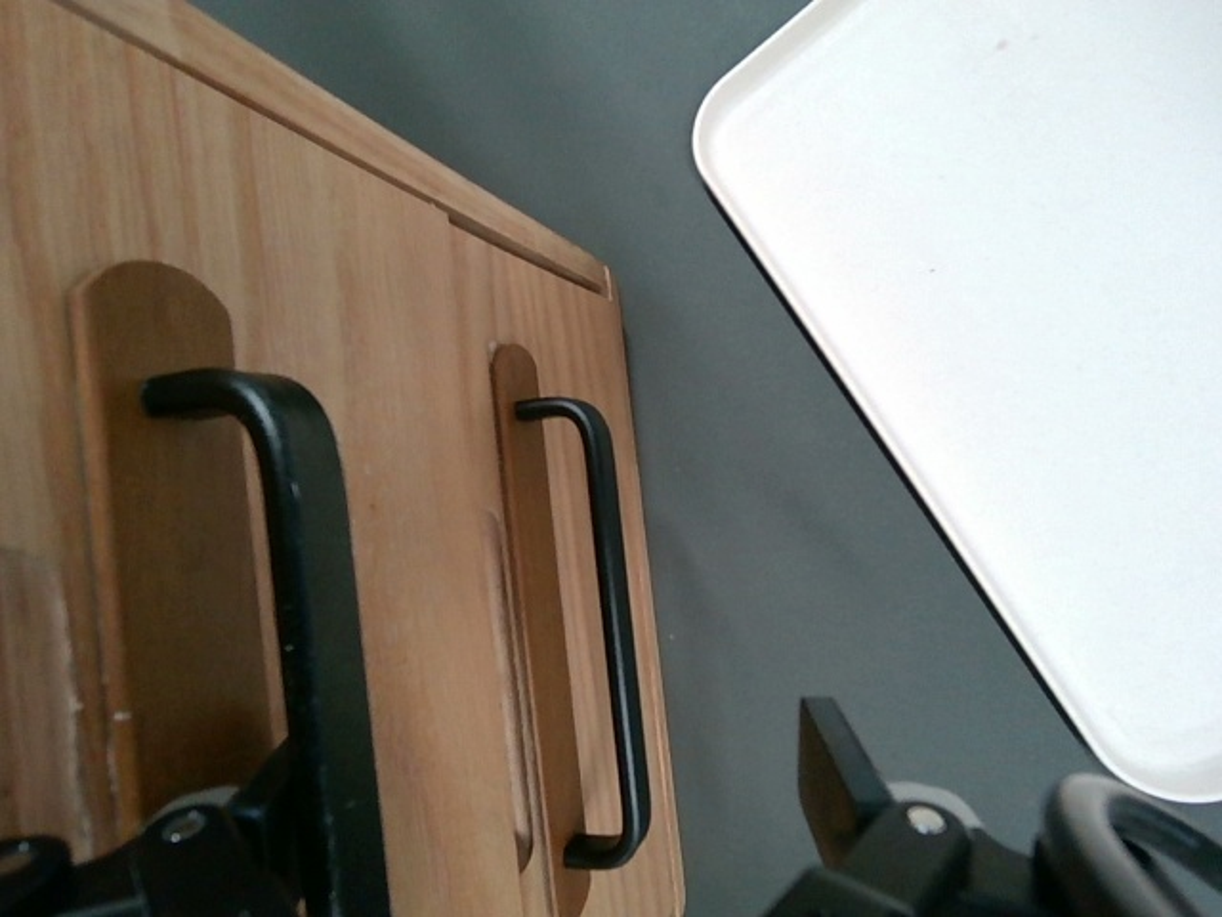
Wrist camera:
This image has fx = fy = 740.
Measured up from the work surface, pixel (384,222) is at 199 mm.
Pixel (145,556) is 284 mm above the work surface.
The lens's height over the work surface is 372 mm.
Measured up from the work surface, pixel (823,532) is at 0 mm.
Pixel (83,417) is 290 mm above the work surface.
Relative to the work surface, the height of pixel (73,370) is 290 mm.
